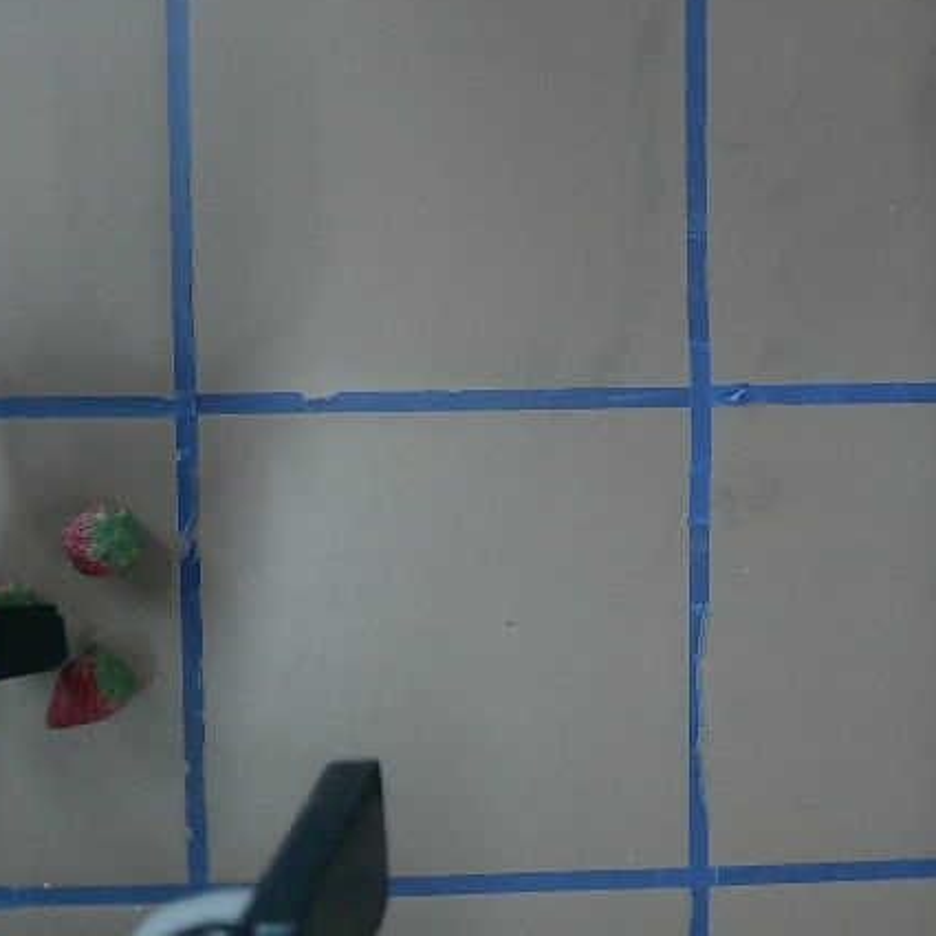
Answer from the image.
- the strawberry seen at (95, 683) distance from viewpoint: 18 in
- the strawberry seen at (95, 683) left or right of hand: left
